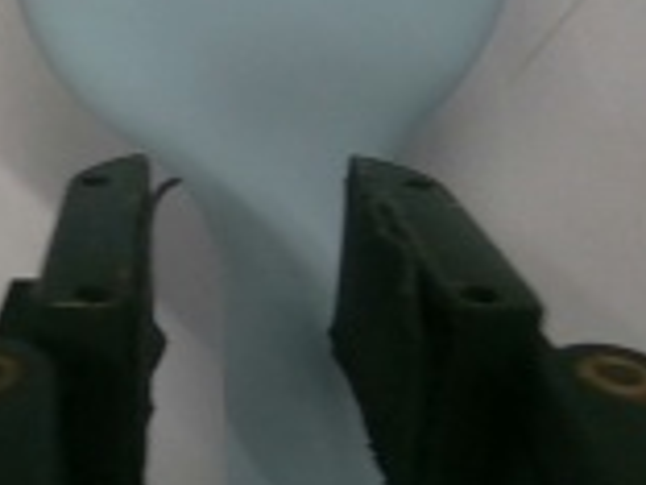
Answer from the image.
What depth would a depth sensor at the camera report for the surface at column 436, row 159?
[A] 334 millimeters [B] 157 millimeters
B
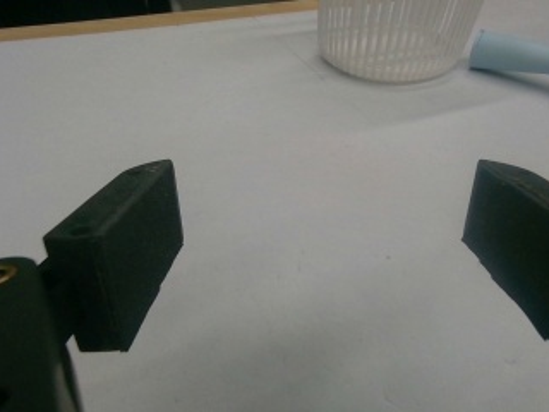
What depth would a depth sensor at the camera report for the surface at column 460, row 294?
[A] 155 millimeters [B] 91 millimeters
A
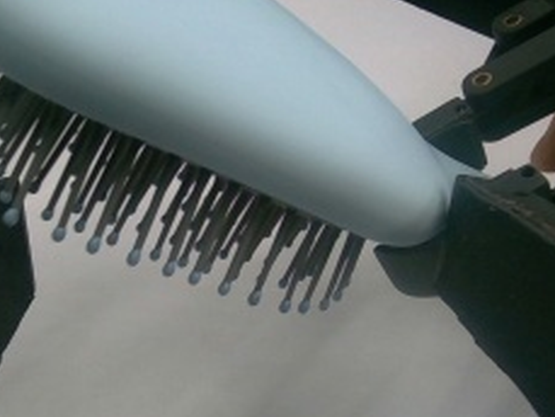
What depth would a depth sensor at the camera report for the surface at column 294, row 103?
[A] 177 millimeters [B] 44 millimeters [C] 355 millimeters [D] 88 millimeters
D
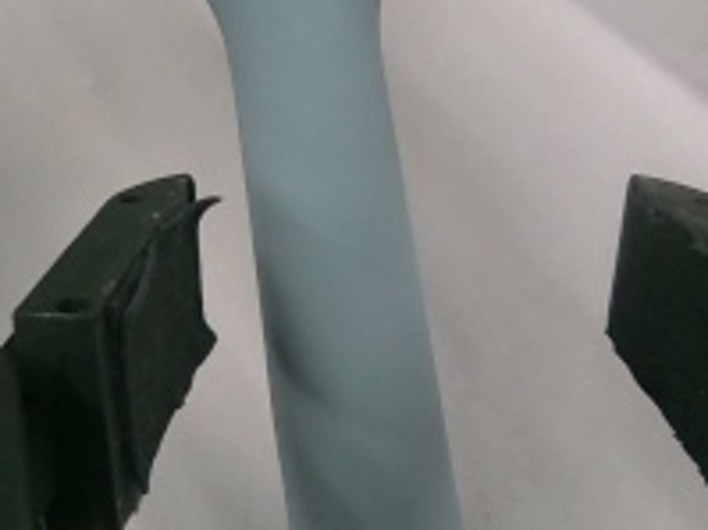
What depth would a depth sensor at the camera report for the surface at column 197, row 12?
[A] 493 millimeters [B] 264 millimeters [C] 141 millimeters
B
